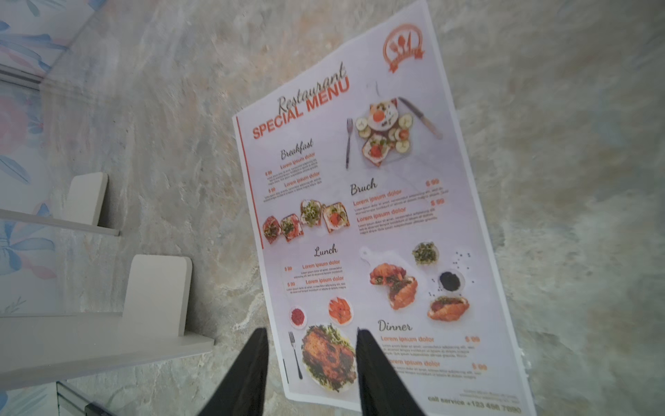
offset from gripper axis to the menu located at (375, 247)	right 4.9 cm, then down 3.2 cm
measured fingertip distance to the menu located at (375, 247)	12.1 cm
